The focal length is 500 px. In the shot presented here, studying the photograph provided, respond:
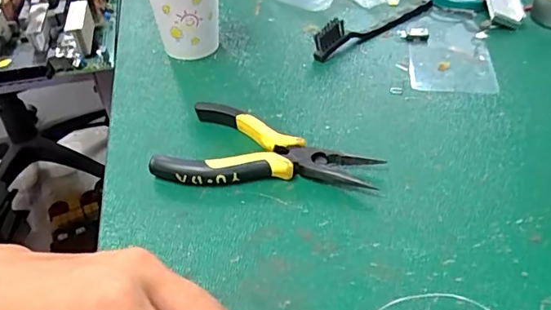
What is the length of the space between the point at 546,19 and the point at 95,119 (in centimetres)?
144.3

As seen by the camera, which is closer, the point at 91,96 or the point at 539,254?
the point at 539,254

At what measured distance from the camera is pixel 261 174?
0.342 meters

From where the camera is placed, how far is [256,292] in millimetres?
275

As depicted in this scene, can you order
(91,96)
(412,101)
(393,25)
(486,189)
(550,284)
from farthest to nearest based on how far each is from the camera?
(91,96)
(393,25)
(412,101)
(486,189)
(550,284)

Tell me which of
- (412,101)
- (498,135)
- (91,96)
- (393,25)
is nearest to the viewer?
(498,135)

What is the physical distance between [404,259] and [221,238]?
0.360ft

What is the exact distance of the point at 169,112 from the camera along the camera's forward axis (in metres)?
0.418

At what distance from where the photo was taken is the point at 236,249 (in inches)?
11.82

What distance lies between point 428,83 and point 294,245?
21.1 centimetres

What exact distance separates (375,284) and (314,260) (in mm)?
37

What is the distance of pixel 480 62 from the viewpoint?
0.453m

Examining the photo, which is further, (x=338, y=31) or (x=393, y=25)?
(x=393, y=25)

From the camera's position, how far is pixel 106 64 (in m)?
0.471

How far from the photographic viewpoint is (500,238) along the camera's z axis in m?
0.297

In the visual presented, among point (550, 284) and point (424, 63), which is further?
point (424, 63)

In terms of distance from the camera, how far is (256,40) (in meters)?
0.499

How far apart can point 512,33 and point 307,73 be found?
212mm

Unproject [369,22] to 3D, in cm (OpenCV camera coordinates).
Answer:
(9.8, -13.9, 52.4)

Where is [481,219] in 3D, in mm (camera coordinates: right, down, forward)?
(126, 40, 307)

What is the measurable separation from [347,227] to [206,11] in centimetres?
25.1

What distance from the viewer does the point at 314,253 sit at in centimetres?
29.5

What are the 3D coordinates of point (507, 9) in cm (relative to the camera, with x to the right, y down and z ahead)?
(23.1, -14.5, 50.2)
